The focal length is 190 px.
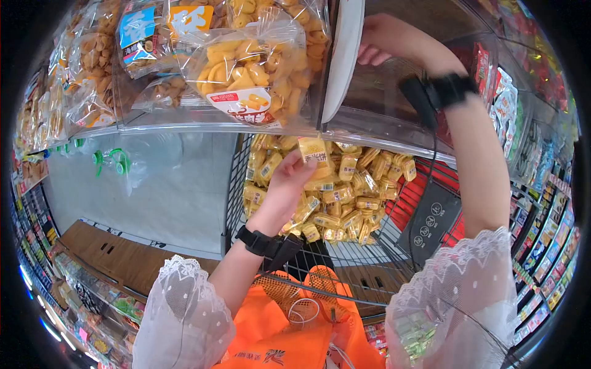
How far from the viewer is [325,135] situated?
0.722 ft

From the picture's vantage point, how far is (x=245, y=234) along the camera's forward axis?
27.1 cm

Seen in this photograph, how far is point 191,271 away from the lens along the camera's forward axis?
19.9 centimetres

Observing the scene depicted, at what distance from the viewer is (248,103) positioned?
140 mm

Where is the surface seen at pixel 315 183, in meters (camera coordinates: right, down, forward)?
(0.044, -0.001, 0.473)

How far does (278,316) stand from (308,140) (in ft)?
1.093

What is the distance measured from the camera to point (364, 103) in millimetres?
372

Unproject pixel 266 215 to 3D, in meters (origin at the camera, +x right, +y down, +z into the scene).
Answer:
(-0.048, 0.047, 0.280)

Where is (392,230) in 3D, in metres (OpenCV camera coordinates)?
(0.351, 0.174, 0.627)

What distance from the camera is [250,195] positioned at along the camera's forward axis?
1.604 ft

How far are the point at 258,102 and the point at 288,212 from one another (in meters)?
0.190

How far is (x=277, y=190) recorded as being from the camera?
283mm

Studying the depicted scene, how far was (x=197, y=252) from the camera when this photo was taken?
1325mm

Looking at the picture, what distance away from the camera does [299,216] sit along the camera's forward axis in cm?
49.1

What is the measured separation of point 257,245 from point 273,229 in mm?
36
